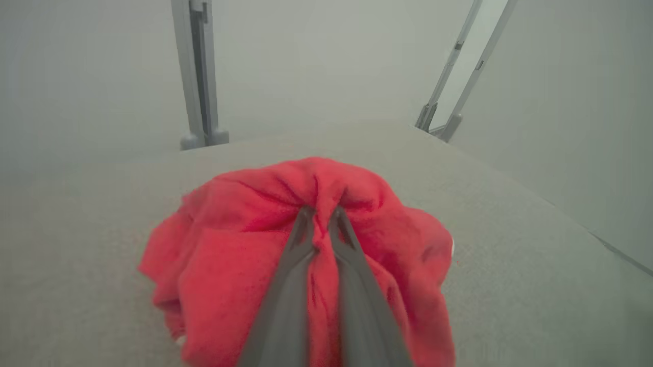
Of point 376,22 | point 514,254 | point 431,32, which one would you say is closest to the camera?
point 514,254

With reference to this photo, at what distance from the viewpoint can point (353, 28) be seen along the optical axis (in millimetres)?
689

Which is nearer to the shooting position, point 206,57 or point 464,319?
point 464,319

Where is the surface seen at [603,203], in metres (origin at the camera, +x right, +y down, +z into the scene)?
(0.827, 0.023, 0.711)

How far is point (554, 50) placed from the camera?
759 mm

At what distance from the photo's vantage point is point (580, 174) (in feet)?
2.46

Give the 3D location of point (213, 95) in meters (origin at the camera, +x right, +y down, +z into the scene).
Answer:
(-0.264, -0.232, 0.576)

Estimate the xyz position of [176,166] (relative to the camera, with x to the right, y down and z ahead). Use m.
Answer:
(-0.180, -0.035, 0.296)

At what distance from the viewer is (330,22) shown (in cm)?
63.5

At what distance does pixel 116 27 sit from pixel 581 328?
2.445ft

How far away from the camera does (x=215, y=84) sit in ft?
1.85

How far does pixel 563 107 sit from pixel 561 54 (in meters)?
0.17

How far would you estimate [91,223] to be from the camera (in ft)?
0.69

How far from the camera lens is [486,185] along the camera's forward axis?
0.40 m

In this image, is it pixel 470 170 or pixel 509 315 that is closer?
pixel 509 315

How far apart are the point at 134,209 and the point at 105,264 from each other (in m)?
0.06

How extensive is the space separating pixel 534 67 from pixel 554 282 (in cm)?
88.1

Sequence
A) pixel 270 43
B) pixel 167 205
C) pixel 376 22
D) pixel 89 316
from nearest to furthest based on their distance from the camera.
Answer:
1. pixel 89 316
2. pixel 167 205
3. pixel 270 43
4. pixel 376 22

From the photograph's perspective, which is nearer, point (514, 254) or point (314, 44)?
point (514, 254)

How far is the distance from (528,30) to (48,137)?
1.32 meters

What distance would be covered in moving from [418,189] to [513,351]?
0.20 meters

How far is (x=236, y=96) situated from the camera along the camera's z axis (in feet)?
2.00

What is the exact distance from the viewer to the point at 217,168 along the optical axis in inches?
11.86
